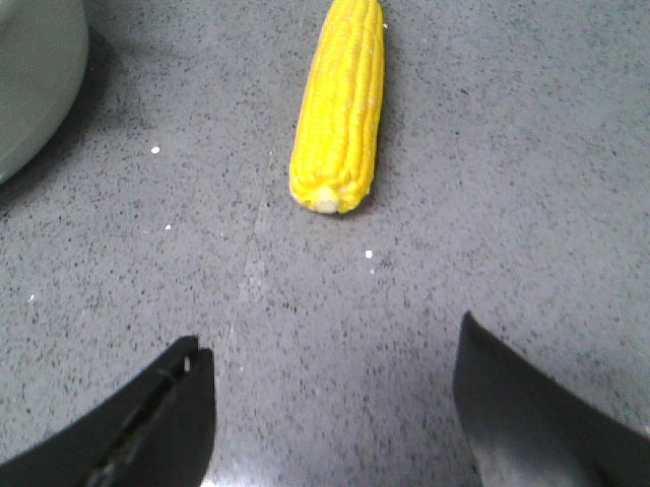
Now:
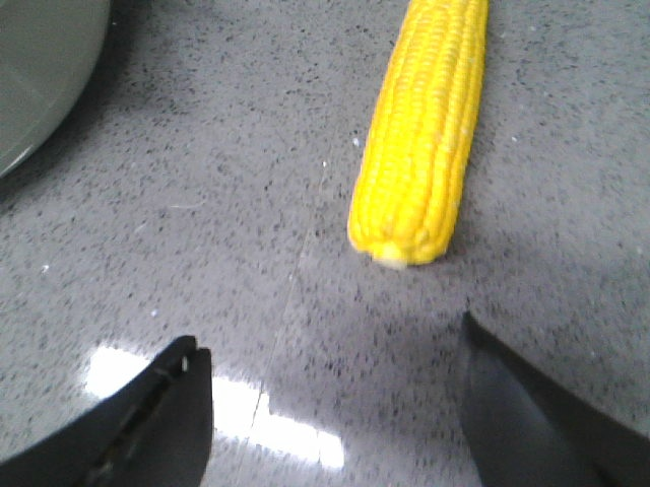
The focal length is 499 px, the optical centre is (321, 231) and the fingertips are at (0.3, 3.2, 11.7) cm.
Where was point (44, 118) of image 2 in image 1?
[35, 130]
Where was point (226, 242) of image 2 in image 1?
[193, 220]
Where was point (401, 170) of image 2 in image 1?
[323, 128]
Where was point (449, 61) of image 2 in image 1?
[354, 52]
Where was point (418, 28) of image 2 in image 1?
[329, 35]
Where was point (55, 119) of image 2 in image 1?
[44, 135]
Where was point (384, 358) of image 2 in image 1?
[332, 293]
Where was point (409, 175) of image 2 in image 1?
[330, 130]
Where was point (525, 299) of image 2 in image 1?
[442, 233]
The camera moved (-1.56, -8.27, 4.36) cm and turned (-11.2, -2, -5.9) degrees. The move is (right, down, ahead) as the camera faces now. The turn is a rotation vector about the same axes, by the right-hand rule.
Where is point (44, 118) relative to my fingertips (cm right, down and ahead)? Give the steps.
In image 1: (35, 130)
Lens distortion: small
With the camera's turn undone = (35, 130) rotated by (11.2, 2, 5.9) degrees = (57, -4)
Parallax in y = -4 − 118 = -122 px
Pixels from centre = -4 − 231 = -235 px
Depth = (focal length × move down − pixels from centre × move ahead) / parallax = (499 × (-8.27) − (-235) × 4.36) / (-122) = (-4126.73 − (-1024.6)) / (-122) = -3102.13 / (-122) = 25.4 cm
Right of the camera ≈ -13.9 cm
Down from the camera ≈ -5.7 cm
From the fingertips = (right, down, depth) − fingertips = (-13.9, -5.7, 25.4) − (0.3, 3.2, 11.7) = (-14.2, -8.9, 13.7) cm
If I closed now, would that point be between the fingertips? no
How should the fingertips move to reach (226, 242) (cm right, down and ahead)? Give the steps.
In image 1: (193, 220)
Lens distortion: small
With the camera's turn undone = (193, 220) rotated by (11.2, 2, 5.9) degrees = (215, 109)
Parallax in y = 109 − 242 = -133 px
Pixels from centre = 109 − 231 = -122 px
Depth = (focal length × move down − pixels from centre × move ahead) / parallax = (499 × (-8.27) − (-122) × 4.36) / (-133) = (-4126.73 − (-531.92)) / (-133) = -3594.81 / (-133) = 27.0 cm
Right of the camera = (x − centre x) × depth / focal length = (226 − 321) × 27.0 / 499 = -5.1 cm
Down from the camera = (y − centre y) × depth / focal length = (242 − 231) × 27.0 / 499 = 0.6 cm
From the fingertips = (right, down, depth) − fingertips = (-5.1, 0.6, 27.0) − (0.3, 3.2, 11.7) = (-5.4, -2.6, 15.3) cm
If I closed now, would that point be between the fingertips? no
